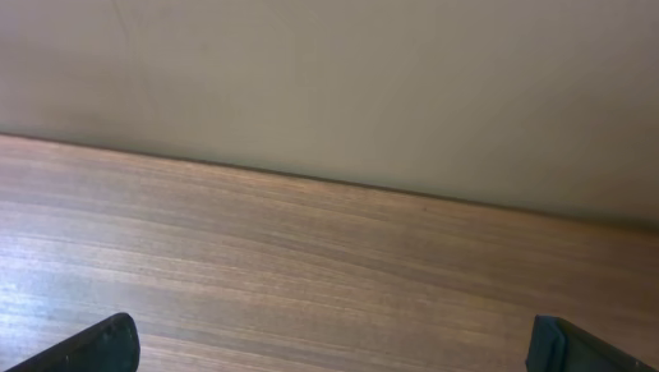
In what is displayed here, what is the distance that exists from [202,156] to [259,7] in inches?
10.90

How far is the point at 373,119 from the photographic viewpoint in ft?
1.57

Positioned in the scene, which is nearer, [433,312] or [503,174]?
[433,312]

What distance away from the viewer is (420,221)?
1.844 ft

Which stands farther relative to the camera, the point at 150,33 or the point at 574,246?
the point at 574,246

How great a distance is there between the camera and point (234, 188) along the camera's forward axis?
57.0 cm

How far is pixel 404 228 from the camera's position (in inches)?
21.87

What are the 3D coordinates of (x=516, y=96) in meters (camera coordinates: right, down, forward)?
(0.192, -0.092, 0.417)

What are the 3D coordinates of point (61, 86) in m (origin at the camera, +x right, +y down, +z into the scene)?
(-0.320, -0.119, 0.500)

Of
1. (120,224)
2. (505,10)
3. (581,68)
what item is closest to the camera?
(505,10)

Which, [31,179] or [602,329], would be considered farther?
[31,179]

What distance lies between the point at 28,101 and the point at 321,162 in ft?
1.25

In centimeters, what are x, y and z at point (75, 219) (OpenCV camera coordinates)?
(-32.2, 4.2, 53.2)

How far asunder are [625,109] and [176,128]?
1.697ft

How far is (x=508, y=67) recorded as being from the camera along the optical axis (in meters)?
0.39

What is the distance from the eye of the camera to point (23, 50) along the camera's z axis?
0.46 m

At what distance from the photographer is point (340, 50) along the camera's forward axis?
39.8 cm

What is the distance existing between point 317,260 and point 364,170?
0.14m

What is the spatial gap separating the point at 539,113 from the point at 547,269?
22.5cm

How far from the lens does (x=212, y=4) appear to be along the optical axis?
1.223ft

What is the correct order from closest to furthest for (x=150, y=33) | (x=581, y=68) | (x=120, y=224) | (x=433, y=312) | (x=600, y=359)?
(x=600, y=359)
(x=581, y=68)
(x=150, y=33)
(x=433, y=312)
(x=120, y=224)

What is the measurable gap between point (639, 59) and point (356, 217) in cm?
34.9

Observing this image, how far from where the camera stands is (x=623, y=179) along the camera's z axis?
19.96 inches
